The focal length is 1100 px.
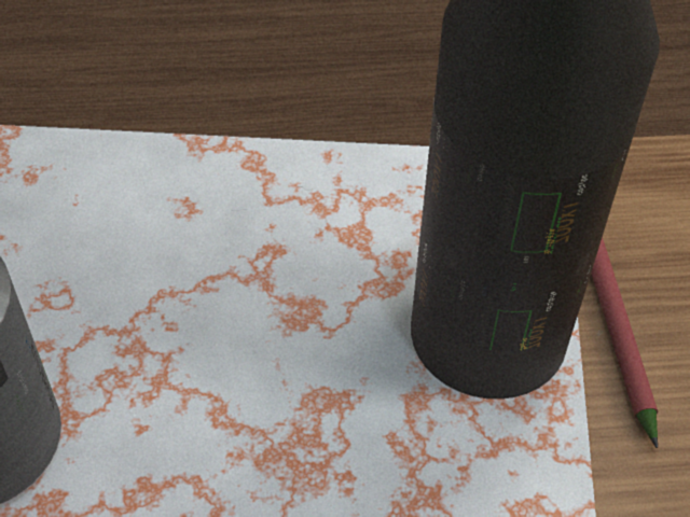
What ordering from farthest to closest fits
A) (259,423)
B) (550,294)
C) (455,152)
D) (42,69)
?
(42,69)
(259,423)
(550,294)
(455,152)

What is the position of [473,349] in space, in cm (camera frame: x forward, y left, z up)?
(48.1, -5.6, -4.0)

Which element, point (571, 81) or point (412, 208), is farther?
point (412, 208)

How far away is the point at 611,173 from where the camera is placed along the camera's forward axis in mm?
404

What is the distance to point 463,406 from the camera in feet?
1.66

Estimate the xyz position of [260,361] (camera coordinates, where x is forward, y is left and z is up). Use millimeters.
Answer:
(519, 40, -49)

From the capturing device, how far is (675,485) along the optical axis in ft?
1.59

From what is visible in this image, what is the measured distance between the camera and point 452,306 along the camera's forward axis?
467 mm

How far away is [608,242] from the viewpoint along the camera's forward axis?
570 millimetres

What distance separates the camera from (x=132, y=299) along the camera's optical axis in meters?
0.54

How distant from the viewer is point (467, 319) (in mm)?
466

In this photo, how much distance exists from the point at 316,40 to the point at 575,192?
5.517 feet

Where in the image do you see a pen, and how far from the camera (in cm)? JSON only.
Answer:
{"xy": [624, 344], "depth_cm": 51.8}

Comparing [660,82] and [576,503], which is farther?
[660,82]

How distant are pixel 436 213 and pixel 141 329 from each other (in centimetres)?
17.0

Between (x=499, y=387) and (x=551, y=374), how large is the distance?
28 mm

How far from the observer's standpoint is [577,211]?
1.341ft

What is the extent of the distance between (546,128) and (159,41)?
1740 mm
